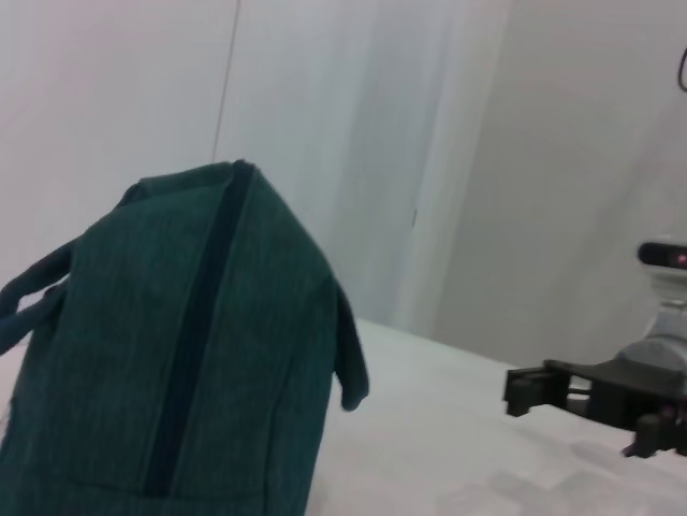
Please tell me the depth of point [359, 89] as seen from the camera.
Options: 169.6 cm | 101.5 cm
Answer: 101.5 cm
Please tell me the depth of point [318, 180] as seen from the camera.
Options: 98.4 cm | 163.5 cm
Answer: 98.4 cm
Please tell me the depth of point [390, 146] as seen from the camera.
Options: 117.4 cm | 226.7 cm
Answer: 117.4 cm
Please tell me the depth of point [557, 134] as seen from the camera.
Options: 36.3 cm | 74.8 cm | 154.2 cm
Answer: 154.2 cm
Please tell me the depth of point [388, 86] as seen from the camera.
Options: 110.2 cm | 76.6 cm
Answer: 110.2 cm
